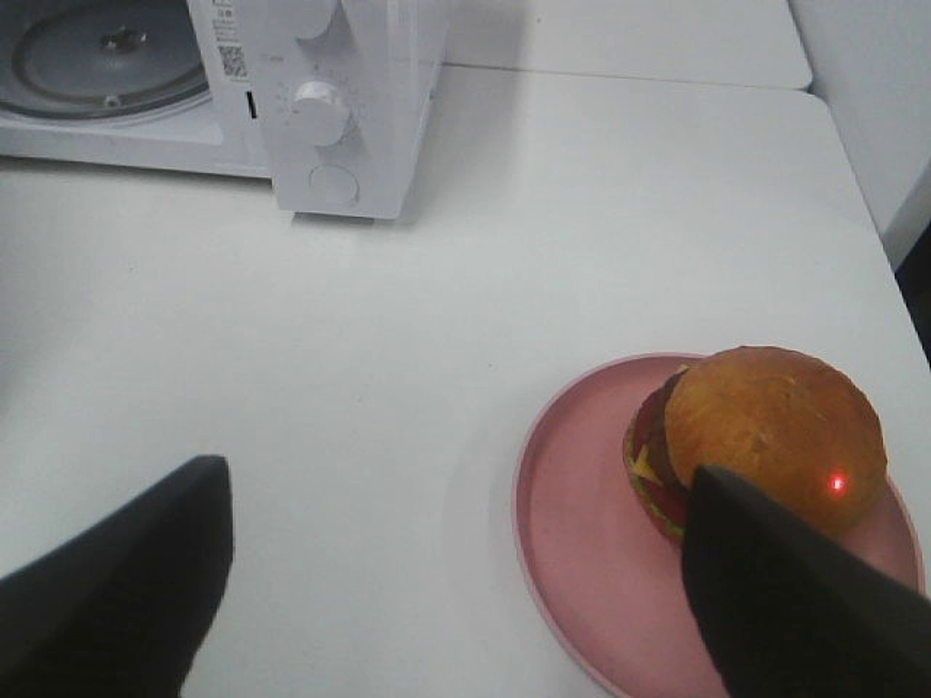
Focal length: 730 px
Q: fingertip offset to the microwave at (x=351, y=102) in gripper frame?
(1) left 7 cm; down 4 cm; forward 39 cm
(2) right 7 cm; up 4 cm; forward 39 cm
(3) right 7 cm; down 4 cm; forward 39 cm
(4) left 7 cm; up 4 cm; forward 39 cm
4
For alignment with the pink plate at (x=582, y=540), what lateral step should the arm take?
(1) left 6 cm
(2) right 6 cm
2
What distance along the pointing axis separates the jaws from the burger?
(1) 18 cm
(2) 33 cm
1
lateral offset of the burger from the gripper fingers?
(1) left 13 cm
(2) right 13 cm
2
